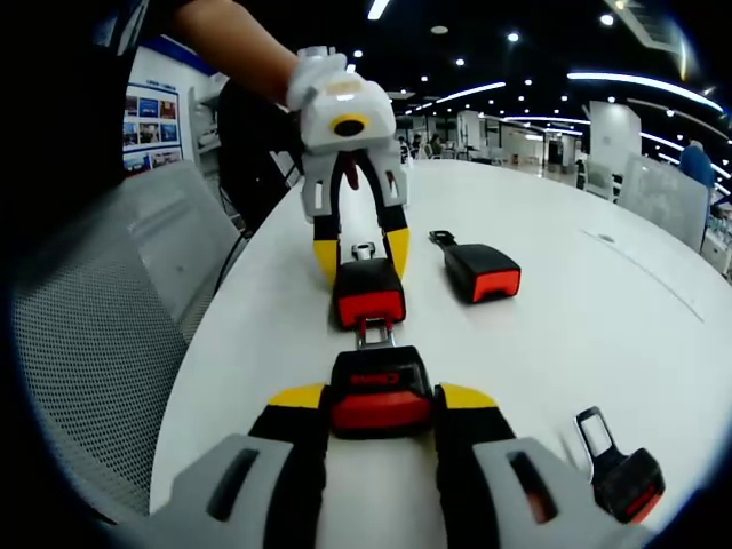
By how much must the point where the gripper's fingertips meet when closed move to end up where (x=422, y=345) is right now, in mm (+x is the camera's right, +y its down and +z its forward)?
(28, -18, 28)

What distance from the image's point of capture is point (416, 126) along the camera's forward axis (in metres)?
5.399

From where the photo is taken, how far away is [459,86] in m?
4.211

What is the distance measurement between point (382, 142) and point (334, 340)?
15.4cm

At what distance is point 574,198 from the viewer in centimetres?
54.6

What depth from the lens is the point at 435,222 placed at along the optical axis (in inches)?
14.04

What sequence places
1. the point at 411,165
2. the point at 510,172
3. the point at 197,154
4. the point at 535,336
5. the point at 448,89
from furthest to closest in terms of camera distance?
the point at 448,89 → the point at 197,154 → the point at 411,165 → the point at 510,172 → the point at 535,336

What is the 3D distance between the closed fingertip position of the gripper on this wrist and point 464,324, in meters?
0.080

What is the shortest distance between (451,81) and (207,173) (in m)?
5.538

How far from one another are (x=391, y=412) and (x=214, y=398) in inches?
4.67

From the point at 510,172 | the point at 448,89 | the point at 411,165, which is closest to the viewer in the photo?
the point at 510,172

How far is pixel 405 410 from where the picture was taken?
0.315 ft

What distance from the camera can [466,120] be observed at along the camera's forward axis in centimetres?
488.3

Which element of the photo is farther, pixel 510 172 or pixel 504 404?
pixel 510 172

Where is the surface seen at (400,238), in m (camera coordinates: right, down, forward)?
(0.022, -0.036, 0.206)

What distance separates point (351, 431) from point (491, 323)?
12.4 cm

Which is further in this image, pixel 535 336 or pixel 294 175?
pixel 294 175

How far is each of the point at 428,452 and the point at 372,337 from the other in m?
0.083

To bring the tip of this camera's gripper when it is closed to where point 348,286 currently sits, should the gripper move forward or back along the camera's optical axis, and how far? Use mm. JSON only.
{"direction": "forward", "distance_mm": 44}

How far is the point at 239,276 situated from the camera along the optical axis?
0.870 feet

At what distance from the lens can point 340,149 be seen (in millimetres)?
171

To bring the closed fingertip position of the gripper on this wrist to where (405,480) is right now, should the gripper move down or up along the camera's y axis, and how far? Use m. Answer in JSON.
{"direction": "down", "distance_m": 0.029}

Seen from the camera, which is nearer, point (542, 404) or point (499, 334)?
point (542, 404)

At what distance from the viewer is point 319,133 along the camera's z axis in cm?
14.5

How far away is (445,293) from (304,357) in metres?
0.125

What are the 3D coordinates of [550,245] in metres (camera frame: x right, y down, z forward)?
(0.243, -0.048, 0.267)

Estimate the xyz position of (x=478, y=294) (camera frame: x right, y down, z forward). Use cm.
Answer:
(8.0, 1.1, 17.4)
